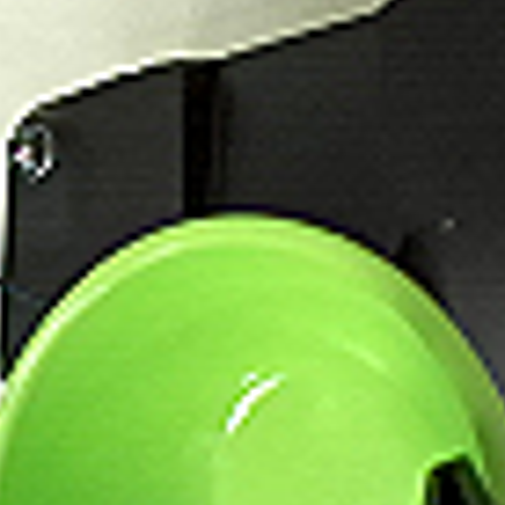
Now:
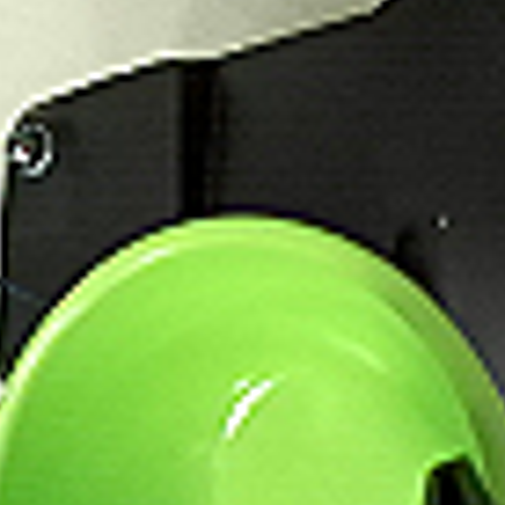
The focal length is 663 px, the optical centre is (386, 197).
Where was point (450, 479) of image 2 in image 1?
on the gripper
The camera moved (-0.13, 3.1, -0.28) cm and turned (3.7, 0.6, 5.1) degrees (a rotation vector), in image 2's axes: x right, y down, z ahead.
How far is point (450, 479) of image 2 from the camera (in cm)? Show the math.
Match in image 1: it moves with the camera, so can't triangulate
Estimated depth ≈ 13.1 cm
